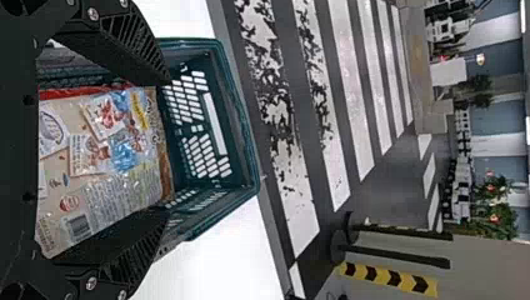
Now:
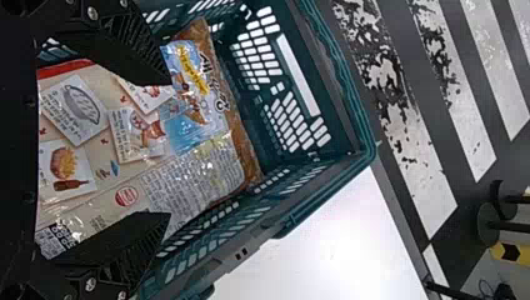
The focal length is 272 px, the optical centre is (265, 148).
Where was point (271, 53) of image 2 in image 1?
[198, 102]
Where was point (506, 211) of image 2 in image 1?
[352, 237]
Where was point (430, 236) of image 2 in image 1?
[296, 256]
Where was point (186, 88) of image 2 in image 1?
[133, 123]
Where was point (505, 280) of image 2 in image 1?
[345, 292]
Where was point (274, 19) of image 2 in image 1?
[205, 82]
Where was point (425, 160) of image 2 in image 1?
[301, 190]
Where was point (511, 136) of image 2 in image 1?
[361, 178]
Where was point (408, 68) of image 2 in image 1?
[297, 112]
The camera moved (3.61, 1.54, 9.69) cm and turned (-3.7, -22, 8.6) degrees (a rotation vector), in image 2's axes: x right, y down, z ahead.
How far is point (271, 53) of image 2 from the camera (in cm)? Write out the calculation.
In image 1: (198, 102)
Lens distortion: small
Without the rotation = (198, 102) rotated by (3.7, 22, -8.6) degrees = (296, 88)
Parallax in y = 88 - 53 = 35 px
Pixels from centre = 88 - 148 = -60 px
Depth = (focal length · move down - pixels from centre · move ahead) / parallax = (272 · 1.54 - (-60) · 9.69) / 35 = (418.88 - (-581.4)) / 35 = 1000.28 / 35 = 28.6 cm
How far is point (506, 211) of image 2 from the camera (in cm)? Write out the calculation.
In image 1: (352, 237)
Lens distortion: small
Without the rotation = (352, 237) rotated by (3.7, 22, -8.6) degrees = (503, 211)
Parallax in x = 503 - 506 = -3 px, too small to triangulate
Depth by eye ≈ 213.5 cm
